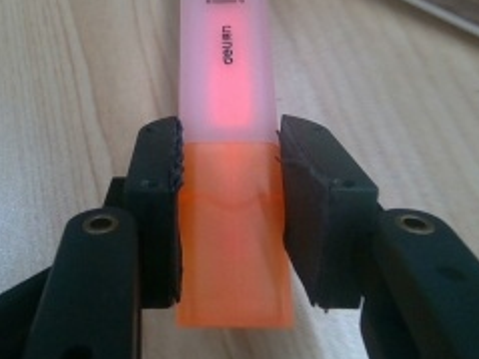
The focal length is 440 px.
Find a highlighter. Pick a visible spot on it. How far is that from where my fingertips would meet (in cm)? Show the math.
Where the fingertips would meet: at (226, 153), depth ≈ 11.2 cm
Highlighter: at (235, 283), depth ≈ 7.3 cm
Forward = object depth - fingertip depth = 7.3 - 11.2 = -3.9 cm
Right of the fingertips ≈ -0.2 cm
Down from the fingertips ≈ 1.9 cm
Total distance = √(forward² + right² + down²) = √((-3.9)² + (-0.2)² + 1.9²) = 4.3 cm
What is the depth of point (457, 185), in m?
0.12
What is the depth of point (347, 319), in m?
0.11
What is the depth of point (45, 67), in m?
0.14
